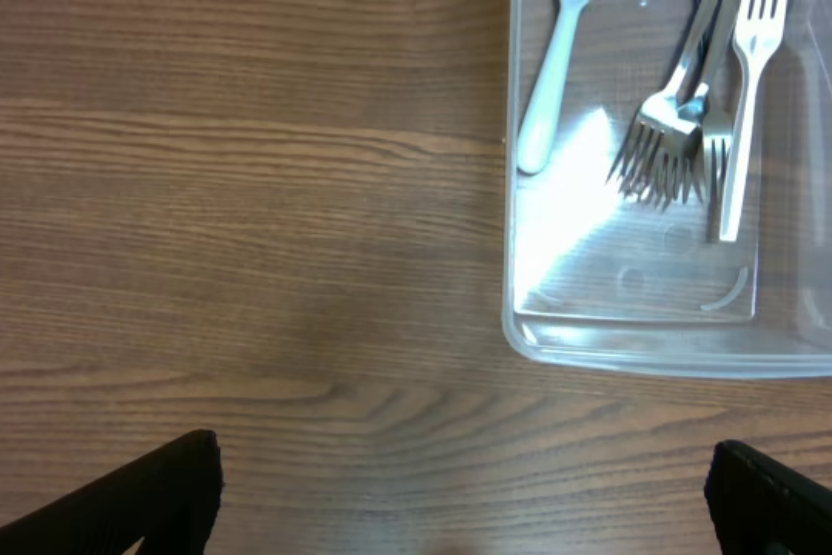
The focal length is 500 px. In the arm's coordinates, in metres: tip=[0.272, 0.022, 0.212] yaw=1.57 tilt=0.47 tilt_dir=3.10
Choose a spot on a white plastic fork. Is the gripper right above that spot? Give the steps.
White plastic fork: at (758, 37)
Spot straight below the gripper: (456, 336)
Offset right in the picture ≈ 0.184 m
Offset up in the picture ≈ 0.188 m
Picture right, in the arm's axes = (cos(yaw), sin(yaw)) = (cos(1.57), sin(1.57)) = (0.001, 1.000)
Picture up, in the arm's axes = (-sin(yaw), cos(yaw)) = (-1.000, 0.001)
Move = offset right × picture right + offset up × picture up = 0.184 × (0.001, 1.000) + 0.188 × (-1.000, 0.001) = (-0.188, 0.184) m
Target = tip + move = (0.272, 0.022) + (-0.188, 0.184) = (0.084, 0.206) m
Length of the move = √((-0.188)² + 0.184²) = 0.263 m
Lined up (within 0.02 m)? 0.263 ≥ 0.02, so no
